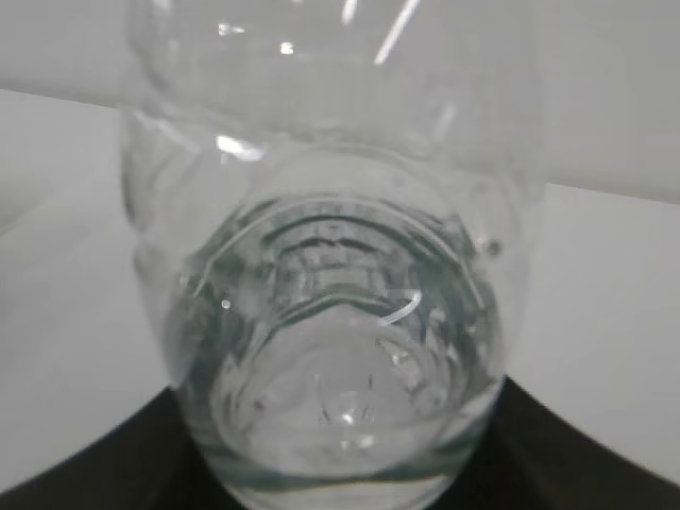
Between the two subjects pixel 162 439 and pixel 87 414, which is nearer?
pixel 162 439

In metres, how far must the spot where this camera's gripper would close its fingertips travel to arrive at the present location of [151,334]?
0.196

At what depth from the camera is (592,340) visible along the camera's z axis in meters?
0.289

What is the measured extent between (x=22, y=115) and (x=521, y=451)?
606 mm

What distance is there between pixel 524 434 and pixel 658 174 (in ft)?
1.410

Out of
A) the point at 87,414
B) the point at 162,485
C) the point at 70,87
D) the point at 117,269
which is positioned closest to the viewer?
the point at 162,485

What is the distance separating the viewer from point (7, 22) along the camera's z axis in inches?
20.91

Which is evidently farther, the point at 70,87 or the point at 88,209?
the point at 70,87

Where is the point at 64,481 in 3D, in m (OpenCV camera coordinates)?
(-0.034, 0.030, 0.065)

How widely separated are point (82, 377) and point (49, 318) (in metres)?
0.055

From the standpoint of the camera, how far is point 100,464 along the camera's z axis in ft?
0.225

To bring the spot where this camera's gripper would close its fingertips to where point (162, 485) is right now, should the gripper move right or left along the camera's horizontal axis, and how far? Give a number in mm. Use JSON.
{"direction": "left", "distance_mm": 21}

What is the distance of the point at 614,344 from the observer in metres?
0.286

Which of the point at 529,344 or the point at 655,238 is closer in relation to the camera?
the point at 529,344

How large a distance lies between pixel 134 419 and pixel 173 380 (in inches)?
7.39

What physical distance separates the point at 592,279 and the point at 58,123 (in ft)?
1.640

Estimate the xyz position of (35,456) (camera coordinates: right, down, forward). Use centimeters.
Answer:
(-13.1, 9.4, 22.5)

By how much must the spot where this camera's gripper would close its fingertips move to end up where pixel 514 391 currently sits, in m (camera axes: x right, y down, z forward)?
(0.030, 0.000, -0.034)

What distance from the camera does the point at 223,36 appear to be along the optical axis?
0.371 metres

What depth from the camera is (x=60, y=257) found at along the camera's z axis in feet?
1.123

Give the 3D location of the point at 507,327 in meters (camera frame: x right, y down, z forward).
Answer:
(0.092, 0.051, 0.291)

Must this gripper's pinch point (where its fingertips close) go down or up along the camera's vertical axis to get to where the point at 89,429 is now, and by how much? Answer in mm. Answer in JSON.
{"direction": "down", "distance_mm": 62}

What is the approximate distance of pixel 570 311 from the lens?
0.308 metres

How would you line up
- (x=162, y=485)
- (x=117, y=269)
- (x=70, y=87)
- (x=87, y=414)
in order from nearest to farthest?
(x=162, y=485) < (x=87, y=414) < (x=117, y=269) < (x=70, y=87)

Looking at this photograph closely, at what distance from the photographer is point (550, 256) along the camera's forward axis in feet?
1.165

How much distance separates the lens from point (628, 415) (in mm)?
248
